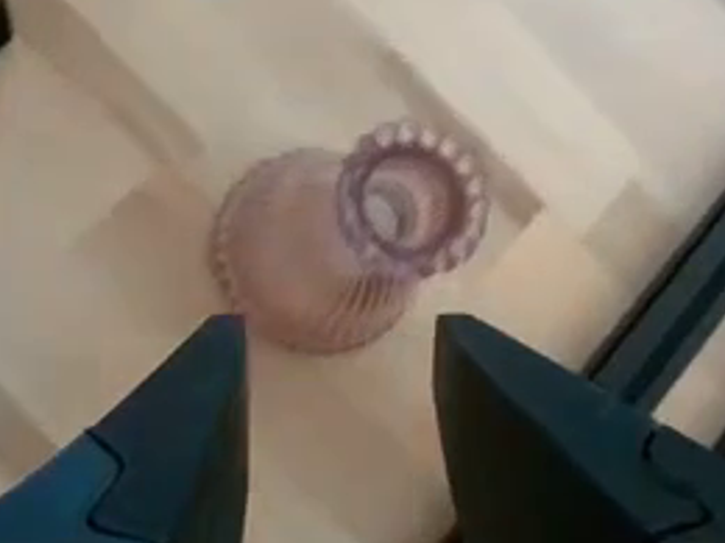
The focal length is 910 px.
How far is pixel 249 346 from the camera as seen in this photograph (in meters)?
0.29

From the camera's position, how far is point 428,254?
214mm

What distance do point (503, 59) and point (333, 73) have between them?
65 mm

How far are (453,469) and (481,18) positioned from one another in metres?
0.26

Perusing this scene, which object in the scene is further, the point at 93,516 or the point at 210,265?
the point at 210,265

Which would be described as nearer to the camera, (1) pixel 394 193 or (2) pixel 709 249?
(1) pixel 394 193

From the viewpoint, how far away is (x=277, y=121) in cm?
30.5

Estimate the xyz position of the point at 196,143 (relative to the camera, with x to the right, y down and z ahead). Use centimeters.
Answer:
(-5.6, -4.3, 29.6)

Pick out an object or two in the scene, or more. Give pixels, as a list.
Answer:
- pink glass holder [358,238]

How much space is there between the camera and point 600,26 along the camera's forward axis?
1.135ft

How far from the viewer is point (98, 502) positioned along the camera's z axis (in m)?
0.06

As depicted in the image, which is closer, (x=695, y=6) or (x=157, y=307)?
(x=157, y=307)

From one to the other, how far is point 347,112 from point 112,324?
10.7cm

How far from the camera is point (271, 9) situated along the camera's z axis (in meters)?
0.31

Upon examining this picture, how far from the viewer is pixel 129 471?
67mm

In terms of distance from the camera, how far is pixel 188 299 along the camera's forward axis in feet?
0.95

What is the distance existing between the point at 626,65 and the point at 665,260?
0.07m

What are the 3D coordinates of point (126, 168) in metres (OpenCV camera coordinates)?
(-0.077, -0.034, 0.289)
